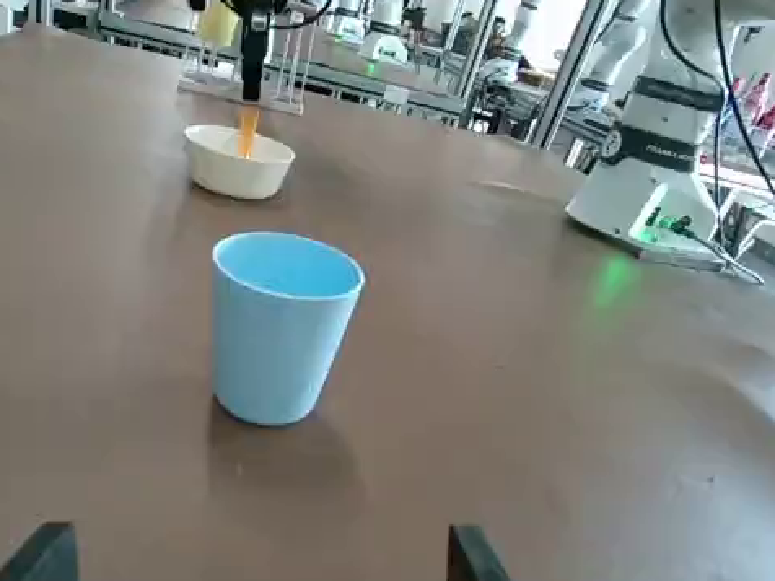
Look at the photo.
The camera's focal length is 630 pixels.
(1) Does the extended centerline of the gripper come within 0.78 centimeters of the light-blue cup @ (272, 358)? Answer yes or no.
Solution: No
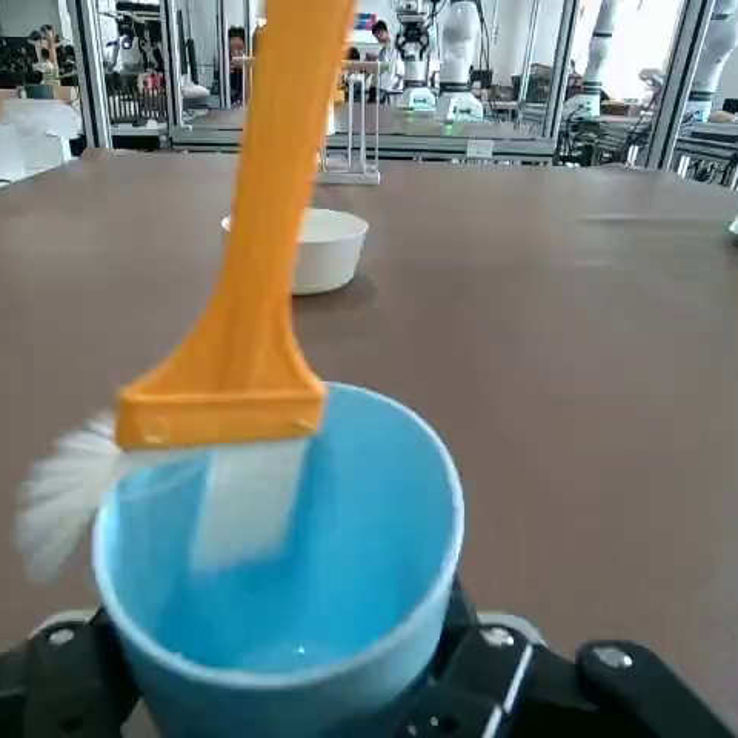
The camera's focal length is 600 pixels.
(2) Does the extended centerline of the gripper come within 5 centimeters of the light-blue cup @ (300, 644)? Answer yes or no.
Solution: Yes
